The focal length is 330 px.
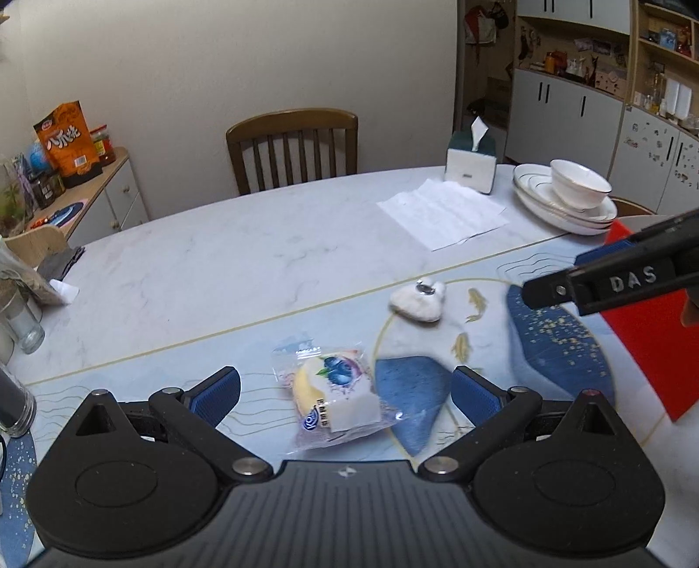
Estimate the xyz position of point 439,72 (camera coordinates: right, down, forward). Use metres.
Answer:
(0.382, -0.894, 1.078)

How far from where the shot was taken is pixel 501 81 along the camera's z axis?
2.08 m

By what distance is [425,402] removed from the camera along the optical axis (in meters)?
0.25

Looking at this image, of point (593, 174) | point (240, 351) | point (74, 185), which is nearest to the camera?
point (240, 351)

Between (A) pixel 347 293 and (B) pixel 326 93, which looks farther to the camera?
(B) pixel 326 93

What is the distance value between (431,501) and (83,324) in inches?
17.66

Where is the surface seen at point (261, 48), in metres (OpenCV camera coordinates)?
(-0.282, -0.808, 0.843)

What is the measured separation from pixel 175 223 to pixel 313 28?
0.88 meters

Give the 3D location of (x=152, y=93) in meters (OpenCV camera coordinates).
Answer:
(-0.643, -0.659, 0.798)

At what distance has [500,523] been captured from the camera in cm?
4.0

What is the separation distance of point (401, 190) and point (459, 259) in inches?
7.92

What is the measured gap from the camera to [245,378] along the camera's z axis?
273 millimetres

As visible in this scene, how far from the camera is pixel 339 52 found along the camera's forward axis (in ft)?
3.06

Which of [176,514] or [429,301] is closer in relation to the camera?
[176,514]

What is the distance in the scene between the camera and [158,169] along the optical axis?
3.200 ft

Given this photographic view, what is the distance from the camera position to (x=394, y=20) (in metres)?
0.89

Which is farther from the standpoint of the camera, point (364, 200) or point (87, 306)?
point (364, 200)

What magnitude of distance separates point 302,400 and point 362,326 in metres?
0.12

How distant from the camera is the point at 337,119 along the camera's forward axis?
100.3 centimetres

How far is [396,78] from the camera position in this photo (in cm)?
105.7

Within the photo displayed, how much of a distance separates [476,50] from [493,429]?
3317 millimetres

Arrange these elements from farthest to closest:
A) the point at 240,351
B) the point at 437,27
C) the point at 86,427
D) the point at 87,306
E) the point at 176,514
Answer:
the point at 437,27 → the point at 87,306 → the point at 240,351 → the point at 86,427 → the point at 176,514

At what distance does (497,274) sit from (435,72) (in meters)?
1.13
